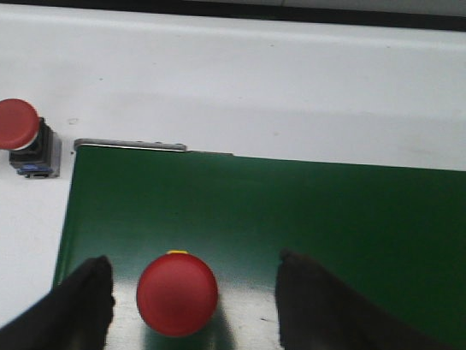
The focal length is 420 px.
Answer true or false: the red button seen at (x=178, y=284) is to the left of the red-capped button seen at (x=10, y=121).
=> false
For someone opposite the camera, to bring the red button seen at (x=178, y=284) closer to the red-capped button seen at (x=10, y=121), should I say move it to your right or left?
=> right
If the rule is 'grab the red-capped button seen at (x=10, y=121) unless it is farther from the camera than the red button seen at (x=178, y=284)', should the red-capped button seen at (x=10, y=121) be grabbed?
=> no
